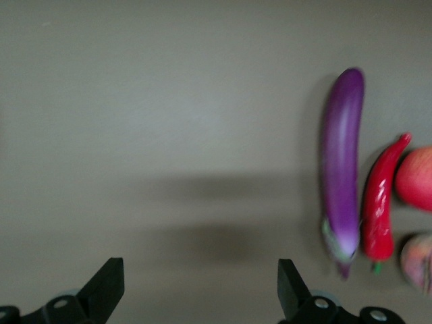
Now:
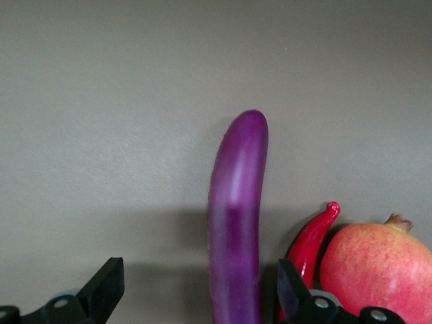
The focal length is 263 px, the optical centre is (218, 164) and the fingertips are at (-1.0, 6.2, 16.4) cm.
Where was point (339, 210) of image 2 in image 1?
[410, 137]
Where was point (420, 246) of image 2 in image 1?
out of view
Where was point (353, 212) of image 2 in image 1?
[421, 139]
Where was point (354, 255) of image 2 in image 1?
[425, 164]
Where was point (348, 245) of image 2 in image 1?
[421, 158]
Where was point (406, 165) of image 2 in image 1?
out of view
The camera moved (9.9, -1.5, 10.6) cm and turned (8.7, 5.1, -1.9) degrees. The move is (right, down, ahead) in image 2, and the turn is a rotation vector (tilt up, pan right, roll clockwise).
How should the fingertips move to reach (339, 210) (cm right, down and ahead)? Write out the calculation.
Same point in image 1: (410, 137)
Lens distortion: small, but the parallax is too slight for a reliable depth
Depth: about 23.0 cm
Right of the camera = (x - centre x) * depth / focal length = (339 - 218) * 23.0 / 263 = 10.6 cm
Down from the camera = (y - centre y) * depth / focal length = (210 - 164) * 23.0 / 263 = 4.0 cm
From the fingertips = (right, down, depth) - fingertips = (10.6, 4.0, 23.0) - (-1.0, 6.2, 16.4) = (11.6, -2.2, 6.6) cm
Between the fingers? no
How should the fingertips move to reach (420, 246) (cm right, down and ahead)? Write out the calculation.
Same point in image 1: out of view, so can't triangulate
Depth: about 18.2 cm
Right of the camera: about 14.2 cm
Down from the camera: about 5.7 cm
From the fingertips = (right, down, depth) - fingertips = (14.2, 5.7, 18.2) - (-1.0, 6.2, 16.4) = (15.2, -0.5, 1.8) cm
Between the fingers? no
